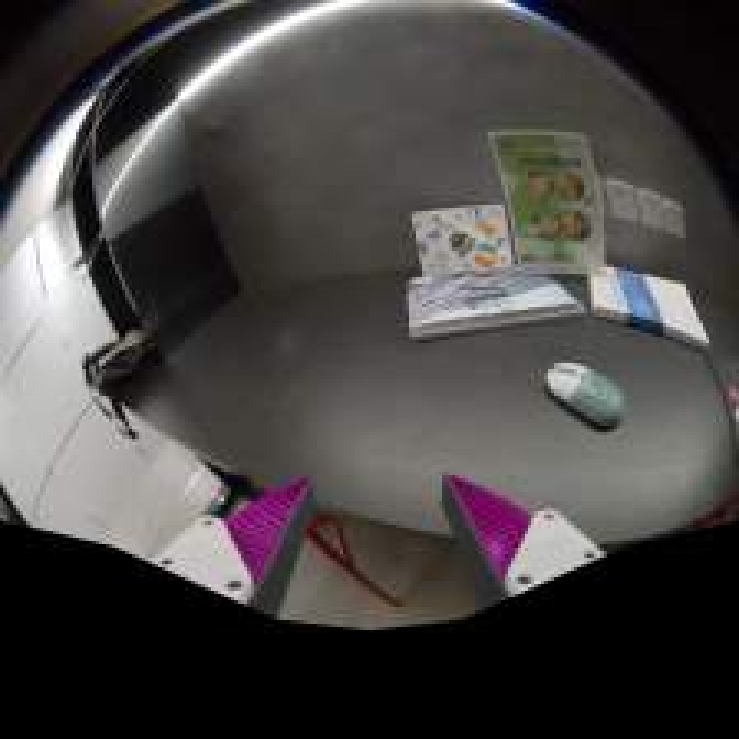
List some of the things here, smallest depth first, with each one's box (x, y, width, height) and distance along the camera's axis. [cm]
green and white computer mouse: [548, 363, 79, 63]; 23.6 cm
green brochure: [488, 132, 116, 142]; 37.1 cm
gray and white book: [406, 267, 178, 73]; 47.0 cm
white patterned card: [412, 205, 103, 69]; 57.2 cm

